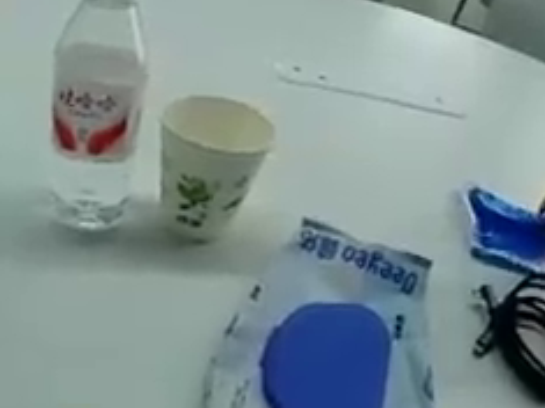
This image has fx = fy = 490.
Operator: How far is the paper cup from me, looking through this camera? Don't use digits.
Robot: two hundred eighty-six millimetres
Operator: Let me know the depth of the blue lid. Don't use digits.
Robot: two hundred fifty-seven millimetres
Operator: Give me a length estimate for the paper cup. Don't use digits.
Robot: ninety-six millimetres
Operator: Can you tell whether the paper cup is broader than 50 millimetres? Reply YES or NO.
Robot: YES
